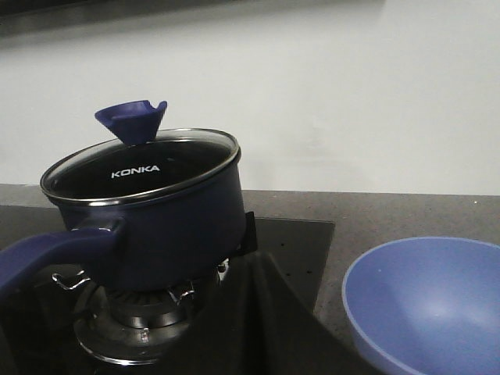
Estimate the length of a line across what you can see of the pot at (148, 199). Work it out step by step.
Actual size ≈ 15.8 cm
Edges: (116, 106), (123, 289)
Apparent size = √((123 - 116)² + (289 - 106)²) = 183 px
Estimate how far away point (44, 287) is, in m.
0.33
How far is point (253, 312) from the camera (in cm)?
9.6
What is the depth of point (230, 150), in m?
0.33
